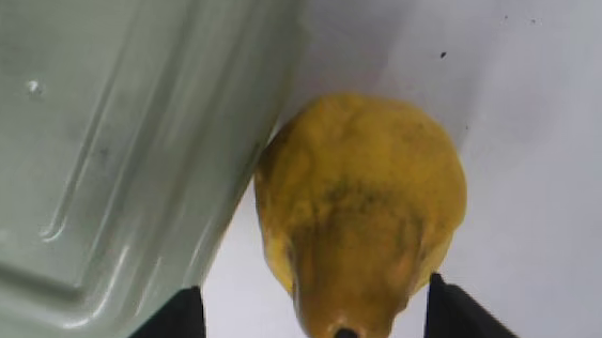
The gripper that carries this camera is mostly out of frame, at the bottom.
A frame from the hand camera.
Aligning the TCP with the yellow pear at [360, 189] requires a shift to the right.
